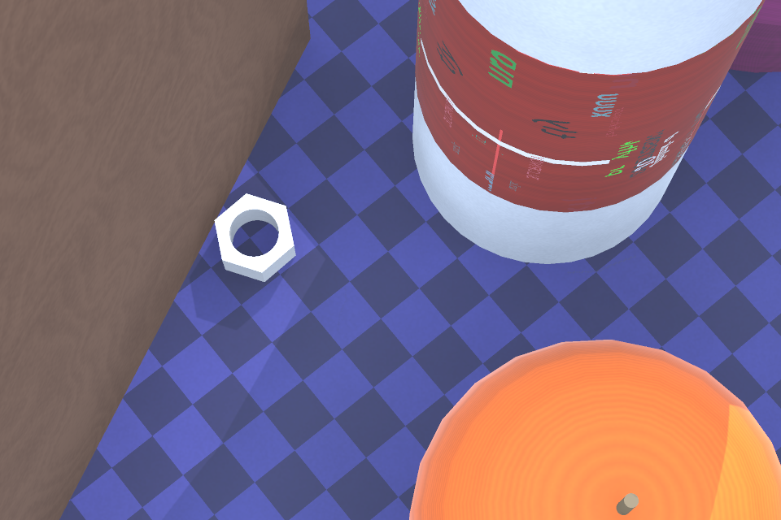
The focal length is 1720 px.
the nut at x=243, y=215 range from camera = 38.2 cm.
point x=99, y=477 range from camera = 37.2 cm.
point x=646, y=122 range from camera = 30.0 cm.
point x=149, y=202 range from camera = 32.7 cm.
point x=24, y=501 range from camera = 33.6 cm.
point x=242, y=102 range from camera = 36.3 cm.
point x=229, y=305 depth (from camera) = 38.2 cm.
